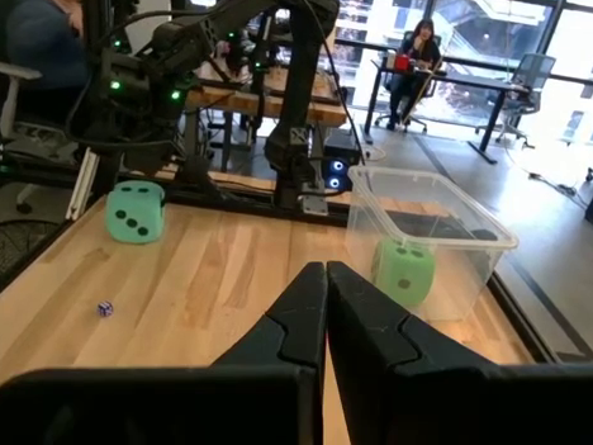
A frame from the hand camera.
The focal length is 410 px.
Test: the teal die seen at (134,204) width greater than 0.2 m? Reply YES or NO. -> NO
